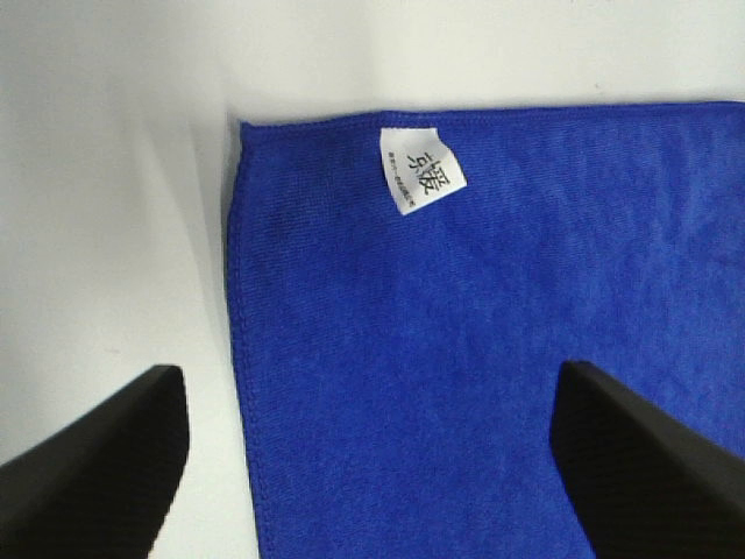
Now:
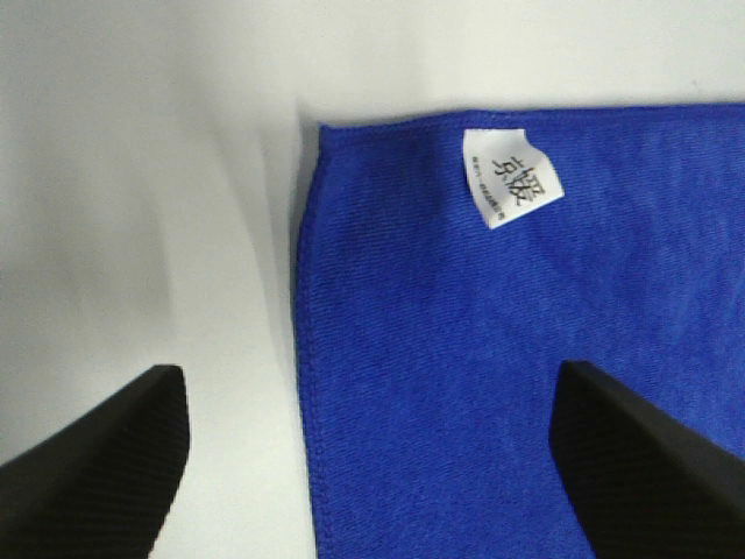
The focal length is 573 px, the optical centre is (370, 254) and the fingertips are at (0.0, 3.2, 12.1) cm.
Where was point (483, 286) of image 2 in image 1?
[404, 268]
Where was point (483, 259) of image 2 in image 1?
[402, 244]
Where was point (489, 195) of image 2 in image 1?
[403, 185]
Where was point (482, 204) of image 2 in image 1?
[396, 194]
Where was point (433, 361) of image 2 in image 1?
[359, 337]
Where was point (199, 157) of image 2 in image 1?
[133, 150]
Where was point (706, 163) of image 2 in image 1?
[610, 158]
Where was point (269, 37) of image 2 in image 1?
[196, 41]
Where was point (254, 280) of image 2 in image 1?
[189, 260]
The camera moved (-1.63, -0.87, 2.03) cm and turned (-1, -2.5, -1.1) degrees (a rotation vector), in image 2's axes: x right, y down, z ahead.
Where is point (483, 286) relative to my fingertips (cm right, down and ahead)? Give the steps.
Match in image 1: (404, 268)
Lens distortion: small
Corrected for the turn = (404, 268) rotated by (1, 2.5, 1.1) degrees = (429, 259)
Shift in x = 429 - 483 = -54 px
Pixels from centre = 429 - 370 = 59 px
Depth = (focal length × move right - pixels from centre × move ahead) / shift = (573 × (-1.63) - 59 × 2.03) / (-54) = (-933.99 - 119.77) / (-54) = -1053.76 / (-54) = 19.5 cm
Right of the camera = (x - centre x) × depth / focal length = (483 - 370) × 19.5 / 573 = 3.8 cm
Down from the camera = (y - centre y) × depth / focal length = (286 - 254) × 19.5 / 573 = 1.1 cm
From the fingertips = (right, down, depth) - fingertips = (3.8, 1.1, 19.5) - (0.0, 3.2, 12.1) = (3.8, -2.1, 7.4) cm
Between the fingers? no
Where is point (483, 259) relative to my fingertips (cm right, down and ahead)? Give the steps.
Match in image 1: (402, 244)
Lens distortion: small
Corrected for the turn = (402, 244) rotated by (1, 2.5, 1.1) degrees = (427, 235)
Shift in x = 427 - 483 = -56 px
Pixels from centre = 427 - 370 = 57 px
Depth = (focal length × move right - pixels from centre × move ahead) / shift = (573 × (-1.63) - 57 × 2.03) / (-56) = (-933.99 - 115.71) / (-56) = -1049.7 / (-56) = 18.7 cm
Right of the camera = (x - centre x) × depth / focal length = (483 - 370) × 18.7 / 573 = 3.7 cm
Down from the camera = (y - centre y) × depth / focal length = (259 - 254) × 18.7 / 573 = 0.2 cm
From the fingertips = (right, down, depth) - fingertips = (3.7, 0.2, 18.7) - (0.0, 3.2, 12.1) = (3.7, -3.0, 6.6) cm
Between the fingers? no
